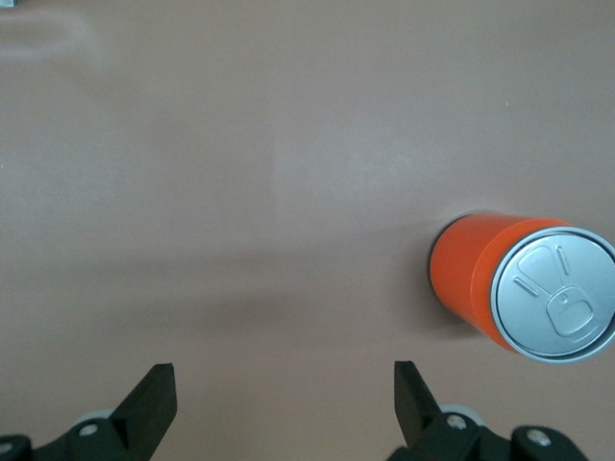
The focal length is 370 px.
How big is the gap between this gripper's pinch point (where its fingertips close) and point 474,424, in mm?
84

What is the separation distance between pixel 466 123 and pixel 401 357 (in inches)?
16.38

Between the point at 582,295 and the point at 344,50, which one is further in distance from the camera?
the point at 344,50

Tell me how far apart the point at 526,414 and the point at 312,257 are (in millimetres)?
478

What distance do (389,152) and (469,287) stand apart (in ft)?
0.848

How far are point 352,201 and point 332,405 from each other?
0.366 meters

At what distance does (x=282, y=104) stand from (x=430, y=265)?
368 millimetres

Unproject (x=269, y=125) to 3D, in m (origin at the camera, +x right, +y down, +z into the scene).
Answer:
(-0.067, -0.177, 0.615)

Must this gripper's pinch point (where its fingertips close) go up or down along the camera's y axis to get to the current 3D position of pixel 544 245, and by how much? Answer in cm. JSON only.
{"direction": "up", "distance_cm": 4.4}

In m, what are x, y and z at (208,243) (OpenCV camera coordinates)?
(-0.174, 0.020, 0.636)

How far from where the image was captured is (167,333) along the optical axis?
25.68 inches

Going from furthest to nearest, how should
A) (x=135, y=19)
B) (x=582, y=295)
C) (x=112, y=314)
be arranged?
(x=112, y=314) > (x=135, y=19) > (x=582, y=295)

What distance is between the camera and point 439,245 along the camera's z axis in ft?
1.990

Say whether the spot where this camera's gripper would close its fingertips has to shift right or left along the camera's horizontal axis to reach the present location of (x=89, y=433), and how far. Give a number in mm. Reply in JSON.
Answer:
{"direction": "left", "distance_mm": 51}

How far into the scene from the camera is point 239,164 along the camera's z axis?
622 millimetres

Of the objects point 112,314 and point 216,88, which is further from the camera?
point 112,314

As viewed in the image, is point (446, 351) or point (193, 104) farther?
point (446, 351)

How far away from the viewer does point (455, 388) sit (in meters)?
0.658

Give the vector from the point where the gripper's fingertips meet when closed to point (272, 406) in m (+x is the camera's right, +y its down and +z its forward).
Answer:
(-0.056, 0.254, 0.500)

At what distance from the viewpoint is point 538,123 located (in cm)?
61.2

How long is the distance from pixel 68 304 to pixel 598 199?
36.63 inches

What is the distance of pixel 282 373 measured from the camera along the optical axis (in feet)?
2.158

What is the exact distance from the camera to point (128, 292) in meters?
0.645

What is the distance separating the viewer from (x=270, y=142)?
2.028 ft

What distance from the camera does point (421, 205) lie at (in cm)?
62.6

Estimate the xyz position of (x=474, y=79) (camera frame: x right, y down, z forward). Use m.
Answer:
(0.270, -0.251, 0.606)

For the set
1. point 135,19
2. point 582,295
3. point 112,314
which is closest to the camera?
point 582,295
